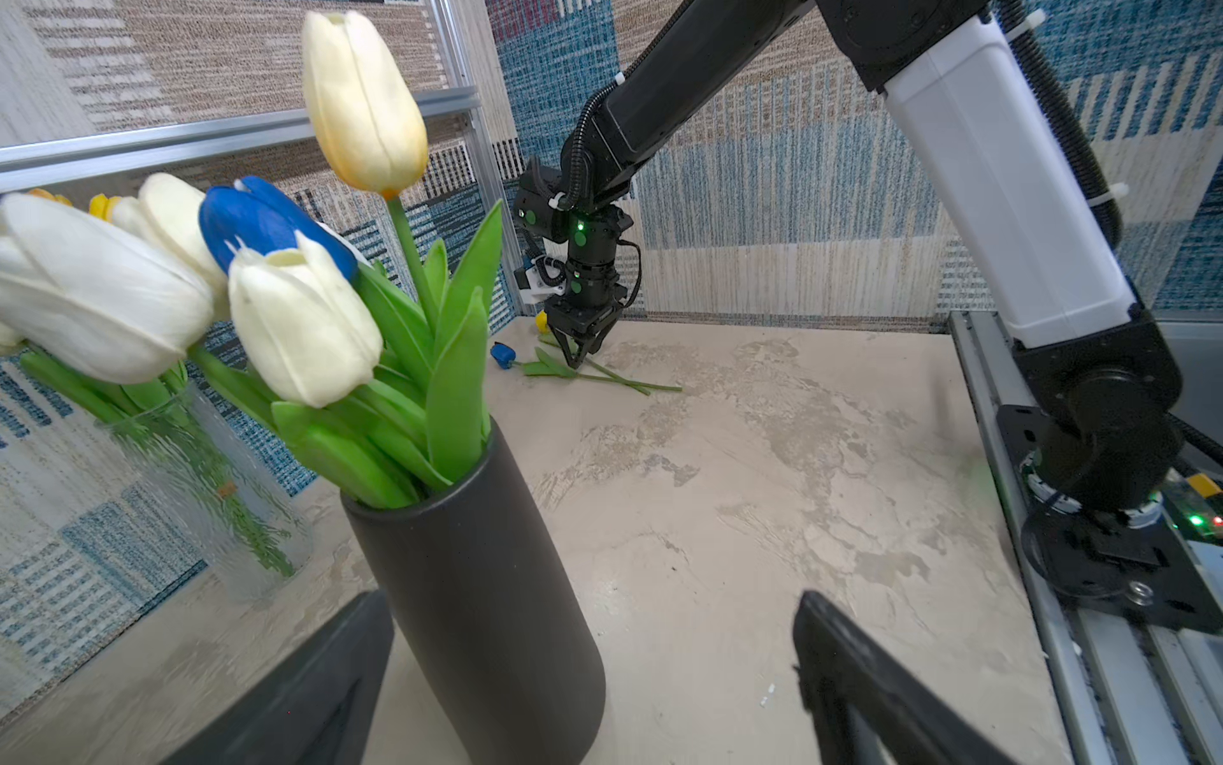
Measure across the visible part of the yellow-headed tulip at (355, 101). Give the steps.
Physical size ~ 2.9 cm
Edge pixels: (312, 123), (402, 79)
Apparent size = sqrt((402 - 312)**2 + (123 - 79)**2) = 100 px
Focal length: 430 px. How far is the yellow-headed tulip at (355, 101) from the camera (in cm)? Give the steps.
Distance from the camera = focal length * physical size / apparent size = 430 * 2.9 / 100 = 12.5 cm
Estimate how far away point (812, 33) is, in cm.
50.7
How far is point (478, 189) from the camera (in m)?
0.826
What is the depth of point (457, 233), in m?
0.796
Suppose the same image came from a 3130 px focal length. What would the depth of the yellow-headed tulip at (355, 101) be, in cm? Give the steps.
Distance from the camera = focal length * physical size / apparent size = 3130 * 2.9 / 100 = 90.8 cm
